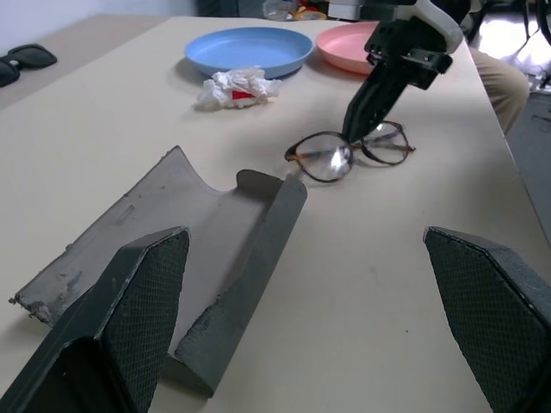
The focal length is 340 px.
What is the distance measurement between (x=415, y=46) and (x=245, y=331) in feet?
0.792

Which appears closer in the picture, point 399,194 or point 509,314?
point 509,314

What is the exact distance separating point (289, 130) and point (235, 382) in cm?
26.1

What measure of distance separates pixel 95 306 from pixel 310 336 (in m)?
0.150

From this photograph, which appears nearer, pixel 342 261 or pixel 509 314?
pixel 509 314

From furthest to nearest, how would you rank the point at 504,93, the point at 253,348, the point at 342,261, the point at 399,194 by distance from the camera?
1. the point at 504,93
2. the point at 399,194
3. the point at 342,261
4. the point at 253,348

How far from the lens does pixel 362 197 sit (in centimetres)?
27.8

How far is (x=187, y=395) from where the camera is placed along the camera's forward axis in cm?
16.9

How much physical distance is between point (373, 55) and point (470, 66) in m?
0.289

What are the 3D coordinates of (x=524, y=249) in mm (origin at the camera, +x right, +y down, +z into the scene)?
(174, 28, 233)

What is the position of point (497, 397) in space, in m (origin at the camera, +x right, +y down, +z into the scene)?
(0.046, 0.039, 0.069)

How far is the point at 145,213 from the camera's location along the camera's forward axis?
24.7 cm

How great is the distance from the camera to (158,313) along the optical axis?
0.077 meters

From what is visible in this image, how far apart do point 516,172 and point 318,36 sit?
359mm

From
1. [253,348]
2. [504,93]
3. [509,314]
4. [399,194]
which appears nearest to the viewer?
[509,314]

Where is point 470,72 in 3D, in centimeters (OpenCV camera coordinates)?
(27.2, -18.9, 46.5)

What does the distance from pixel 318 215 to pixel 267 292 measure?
0.079 metres

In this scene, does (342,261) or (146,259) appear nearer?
(146,259)

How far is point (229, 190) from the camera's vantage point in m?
0.287

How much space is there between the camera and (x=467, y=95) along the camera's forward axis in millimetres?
412

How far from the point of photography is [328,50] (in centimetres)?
52.7

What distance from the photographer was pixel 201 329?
0.162 m

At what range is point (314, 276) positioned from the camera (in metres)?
0.221
